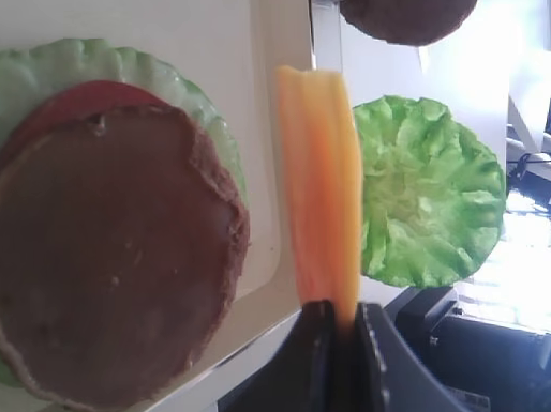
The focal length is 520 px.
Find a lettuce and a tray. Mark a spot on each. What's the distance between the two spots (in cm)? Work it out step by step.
Lettuce: at (434, 181), depth ≈ 29.8 cm
Tray: at (224, 26), depth ≈ 23.6 cm
Offset across the image ≈ 12.5 cm
Depth offset = 29.8 − 23.6 = 6.2 cm
Total distance = √(offset across the image² + depth offset²) = √(12.5² + 6.2²) = 14.0 cm
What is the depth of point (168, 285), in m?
0.167
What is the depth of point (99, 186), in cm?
14.6
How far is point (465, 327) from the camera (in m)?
0.479
